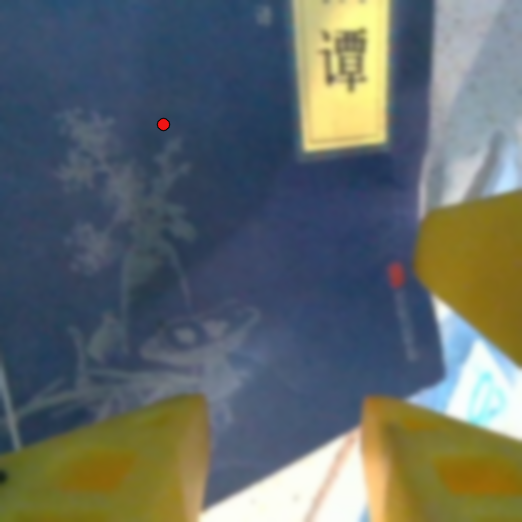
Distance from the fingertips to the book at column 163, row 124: 6.6cm.
